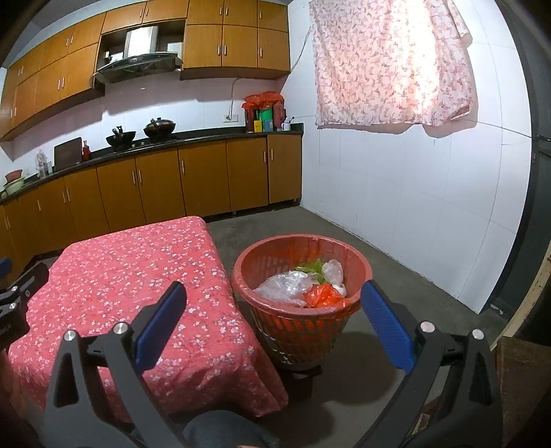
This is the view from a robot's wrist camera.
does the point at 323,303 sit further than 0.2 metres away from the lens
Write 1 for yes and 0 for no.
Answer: 1
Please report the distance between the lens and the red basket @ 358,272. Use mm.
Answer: 420 millimetres.
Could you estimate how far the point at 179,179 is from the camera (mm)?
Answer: 1616 millimetres.
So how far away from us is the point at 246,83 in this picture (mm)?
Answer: 2004 millimetres.
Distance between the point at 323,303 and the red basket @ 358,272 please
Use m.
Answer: 0.114 metres.
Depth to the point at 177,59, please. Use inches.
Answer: 52.6 inches.
